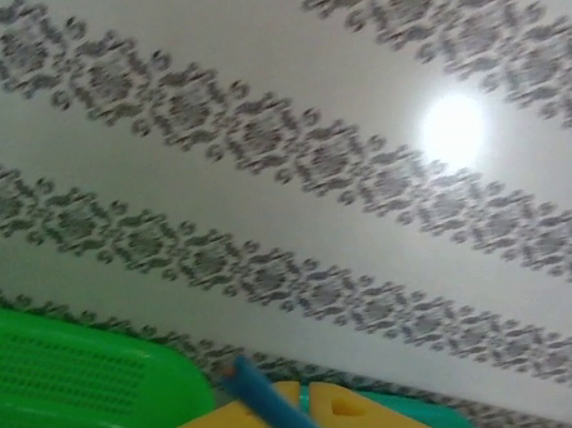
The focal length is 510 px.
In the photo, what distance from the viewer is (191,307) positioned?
499 mm

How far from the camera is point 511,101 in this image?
402mm

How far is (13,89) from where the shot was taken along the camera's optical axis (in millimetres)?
376

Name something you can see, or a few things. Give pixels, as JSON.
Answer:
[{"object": "short blue strand", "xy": [282, 417]}]

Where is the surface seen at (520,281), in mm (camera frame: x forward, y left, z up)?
(505, -238, -69)

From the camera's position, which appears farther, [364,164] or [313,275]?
[313,275]

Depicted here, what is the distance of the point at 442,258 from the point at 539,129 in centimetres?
14.5

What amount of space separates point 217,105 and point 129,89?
0.065 meters

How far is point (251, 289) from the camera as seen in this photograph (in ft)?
1.610

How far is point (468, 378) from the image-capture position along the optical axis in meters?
0.580

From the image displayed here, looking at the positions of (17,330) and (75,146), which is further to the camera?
(17,330)

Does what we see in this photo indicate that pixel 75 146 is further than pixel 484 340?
No

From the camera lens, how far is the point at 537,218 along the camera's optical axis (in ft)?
1.526

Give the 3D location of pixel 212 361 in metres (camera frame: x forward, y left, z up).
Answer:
(0.542, 0.078, -0.158)

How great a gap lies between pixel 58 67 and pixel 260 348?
327 mm

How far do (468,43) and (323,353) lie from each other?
34.0 cm

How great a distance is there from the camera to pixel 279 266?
0.478 m

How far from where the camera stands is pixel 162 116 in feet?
1.291
